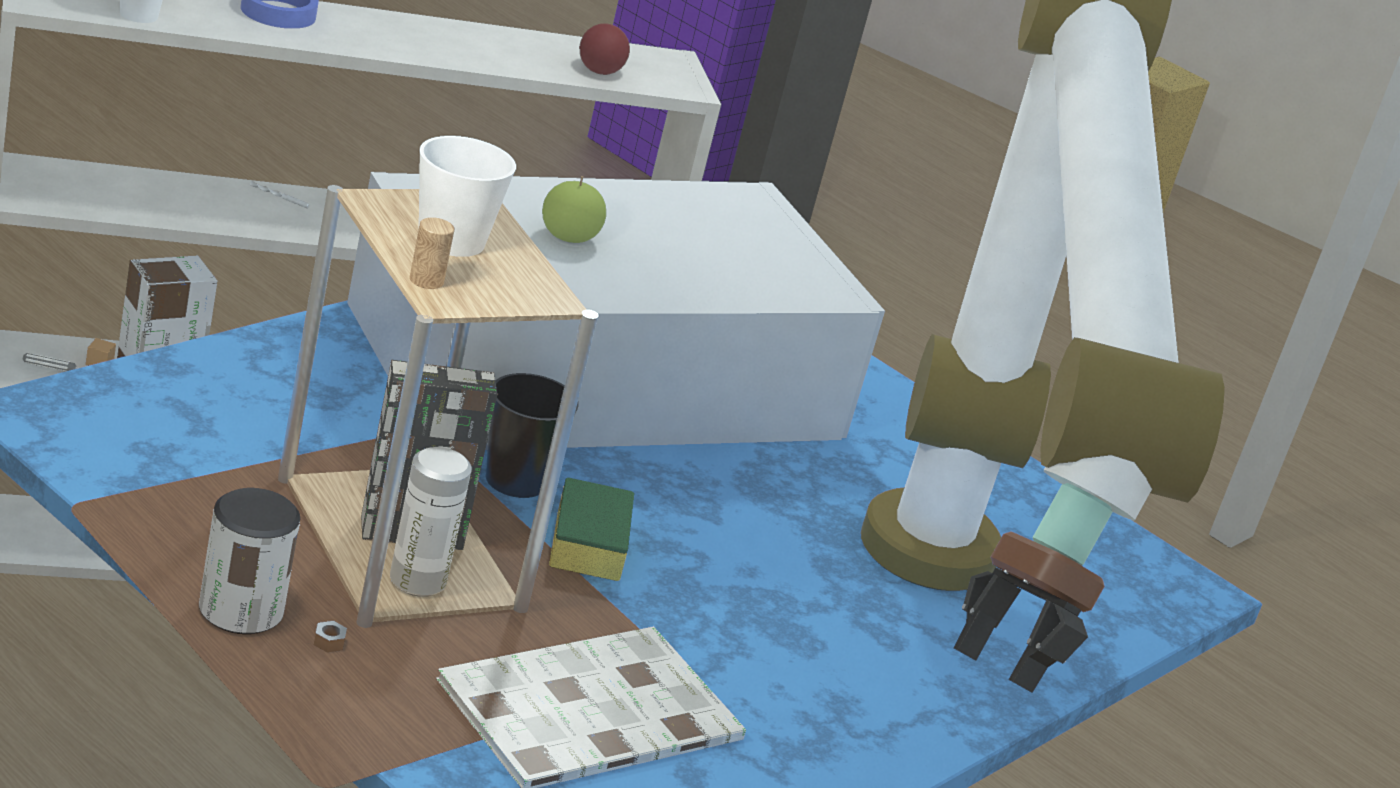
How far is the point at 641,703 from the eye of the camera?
2.143 meters

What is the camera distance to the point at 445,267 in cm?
206.3

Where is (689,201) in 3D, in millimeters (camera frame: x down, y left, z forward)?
(-215, 12, 2713)

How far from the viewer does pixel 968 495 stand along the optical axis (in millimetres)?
2416

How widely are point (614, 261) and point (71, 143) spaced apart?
2.266 meters

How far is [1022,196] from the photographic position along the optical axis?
2303 mm

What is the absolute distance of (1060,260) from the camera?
2.335m

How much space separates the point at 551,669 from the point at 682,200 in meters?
0.731

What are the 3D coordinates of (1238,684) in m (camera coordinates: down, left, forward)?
(0.459, -0.850, 3.825)

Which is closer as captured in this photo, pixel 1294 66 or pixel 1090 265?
pixel 1090 265

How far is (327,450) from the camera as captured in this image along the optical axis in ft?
7.875

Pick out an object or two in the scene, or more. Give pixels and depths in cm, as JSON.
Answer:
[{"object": "book", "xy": [589, 707], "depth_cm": 212.0}, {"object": "cup", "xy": [522, 433], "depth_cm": 235.8}]

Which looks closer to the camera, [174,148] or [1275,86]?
[174,148]

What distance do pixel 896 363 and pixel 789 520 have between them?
2.047 m

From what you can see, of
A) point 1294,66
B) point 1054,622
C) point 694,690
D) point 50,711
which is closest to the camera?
point 1054,622

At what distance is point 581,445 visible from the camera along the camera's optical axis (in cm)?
251.6

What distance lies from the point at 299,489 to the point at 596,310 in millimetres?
350

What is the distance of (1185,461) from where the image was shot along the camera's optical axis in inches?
75.18
